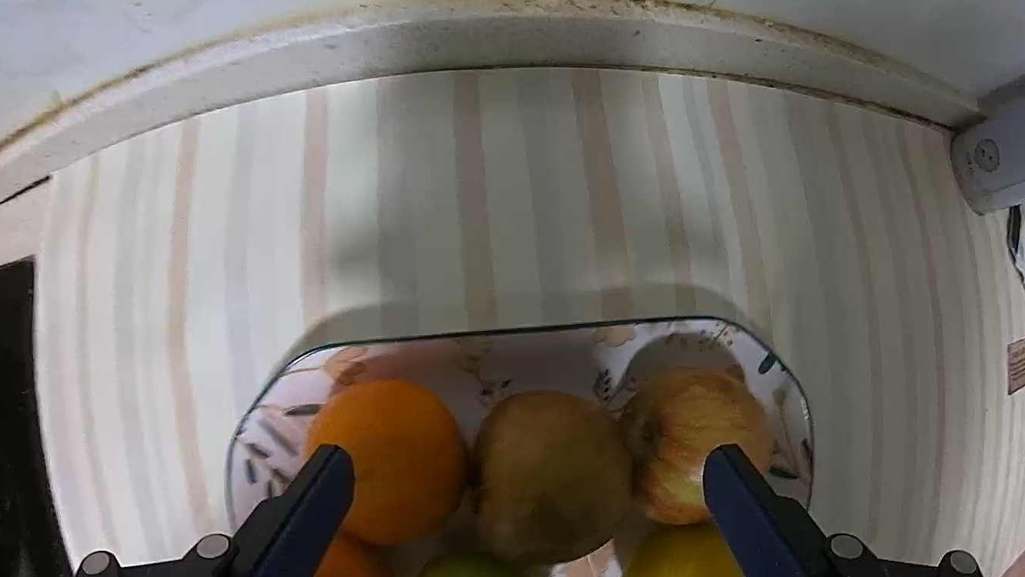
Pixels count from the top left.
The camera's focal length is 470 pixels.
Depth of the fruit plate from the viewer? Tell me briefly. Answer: The fruit plate has a depth from the camera of 20.3 centimetres.
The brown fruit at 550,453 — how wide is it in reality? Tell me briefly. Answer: The width across the brown fruit at 550,453 works out to 5.2 centimetres.
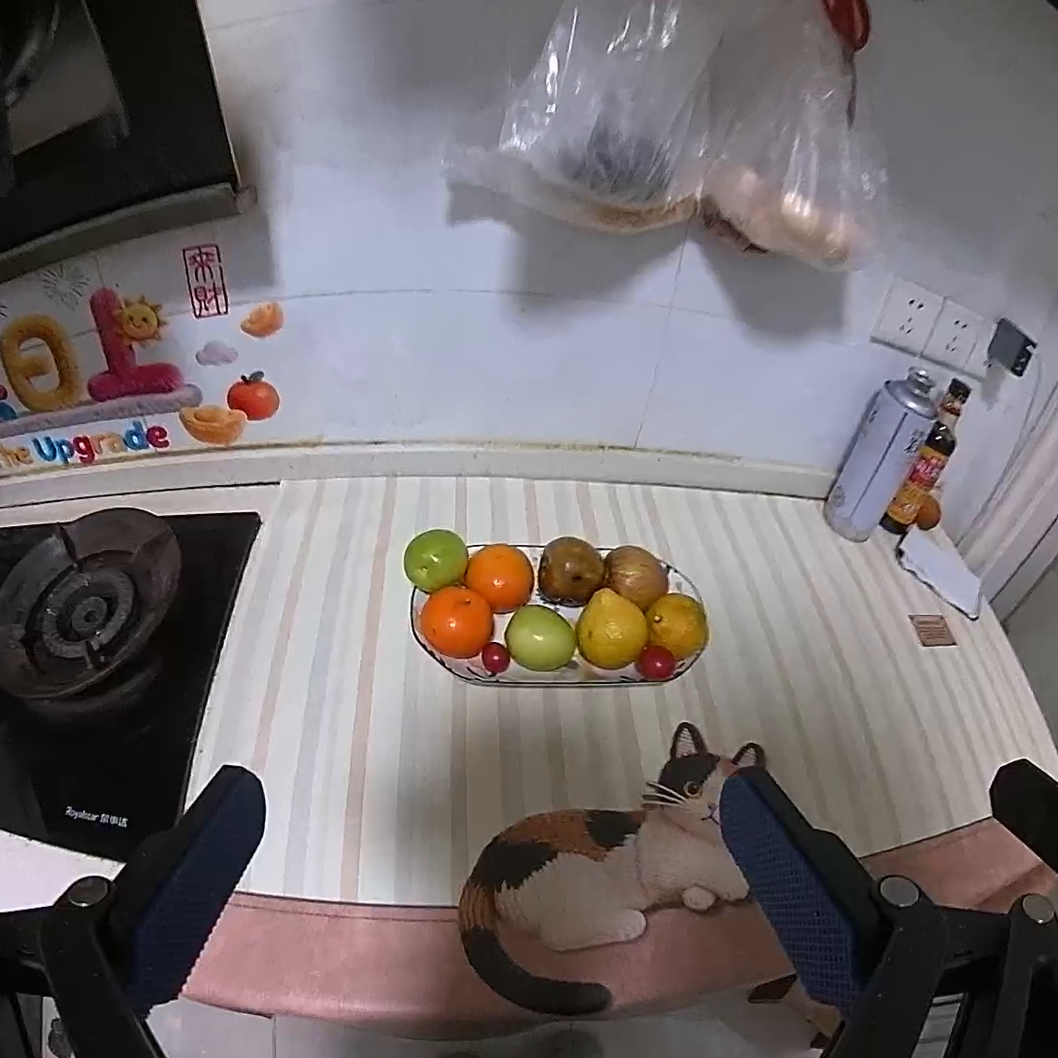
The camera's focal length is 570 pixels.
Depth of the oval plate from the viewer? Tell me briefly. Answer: The oval plate has a depth from the camera of 49.3 centimetres.
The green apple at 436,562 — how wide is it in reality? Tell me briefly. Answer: The width across the green apple at 436,562 works out to 5.8 centimetres.
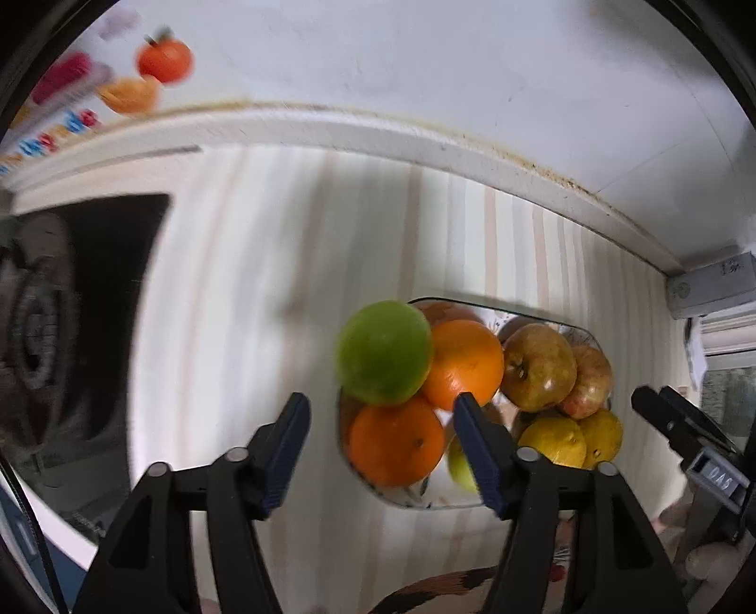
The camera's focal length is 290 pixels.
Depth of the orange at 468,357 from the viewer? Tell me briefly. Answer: The orange at 468,357 has a depth from the camera of 18.1 centimetres.
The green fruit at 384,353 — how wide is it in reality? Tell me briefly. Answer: The width across the green fruit at 384,353 works out to 5.2 centimetres.
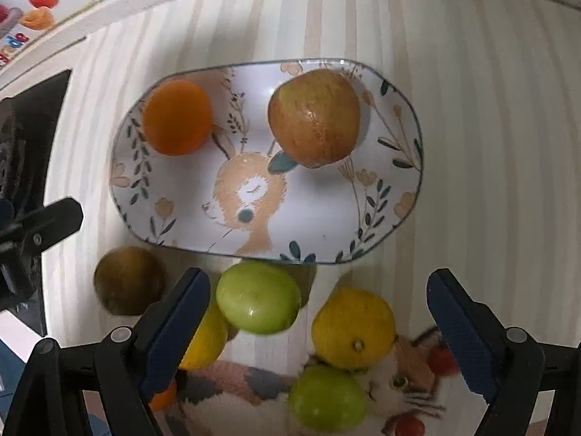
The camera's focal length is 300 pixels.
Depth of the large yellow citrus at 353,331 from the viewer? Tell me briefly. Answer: The large yellow citrus at 353,331 has a depth from the camera of 17.2 centimetres.
